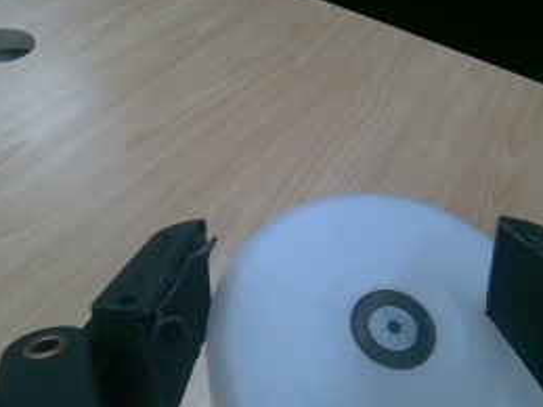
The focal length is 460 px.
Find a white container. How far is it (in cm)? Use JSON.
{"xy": [411, 397], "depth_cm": 7.8}
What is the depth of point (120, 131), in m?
0.303
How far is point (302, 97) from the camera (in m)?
0.351
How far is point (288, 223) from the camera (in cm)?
10.0
